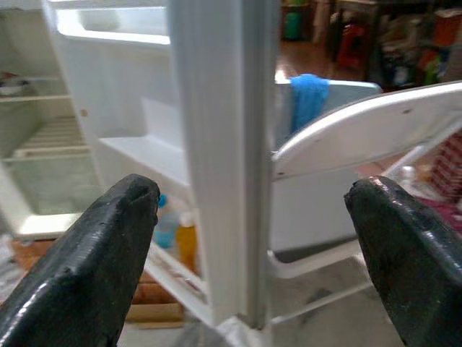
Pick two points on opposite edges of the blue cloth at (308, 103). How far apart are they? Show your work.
Real span: about 8.2 cm
Opposite edges: (294, 103), (324, 103)
Span in the image = 324 - 294 = 30 px
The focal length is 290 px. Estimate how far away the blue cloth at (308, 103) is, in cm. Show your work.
Depth = focal length * real span / span in the image = 290 * 8.2 / 30 = 79.3 cm
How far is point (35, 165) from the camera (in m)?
0.87
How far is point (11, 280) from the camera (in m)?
1.07
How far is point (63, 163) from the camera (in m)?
0.87
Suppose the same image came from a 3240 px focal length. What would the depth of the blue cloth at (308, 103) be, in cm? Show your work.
Depth = focal length * real span / span in the image = 3240 * 8.2 / 30 = 885.6 cm
